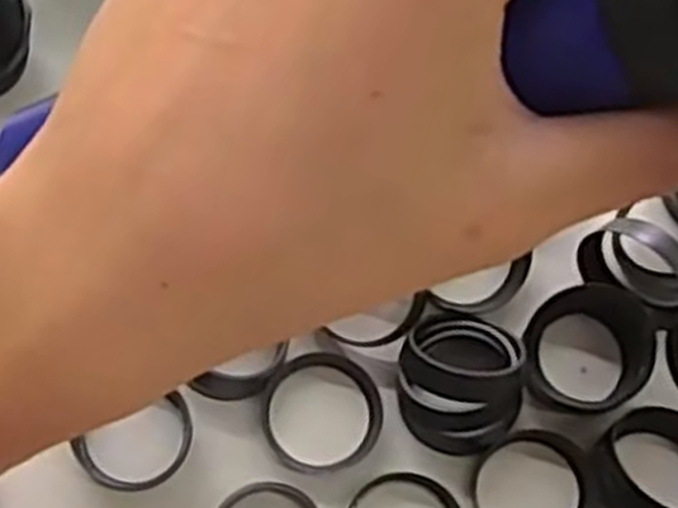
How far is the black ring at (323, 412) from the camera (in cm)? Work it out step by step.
Edges: (322, 349), (322, 473)
Physical span ≈ 4.6 cm
Span in pixels = 473 - 349 = 124 px
Focal length ≈ 1000 px
Depth = focal length * physical span / span in pixels = 1000 * 4.6 / 124 = 37.1 cm
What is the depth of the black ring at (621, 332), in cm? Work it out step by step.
Edges: (523, 347), (656, 347)
Physical span ≈ 4.9 cm
Span in pixels = 656 - 523 = 133 px
Depth = focal length * physical span / span in pixels = 1000 * 4.9 / 133 = 36.8 cm
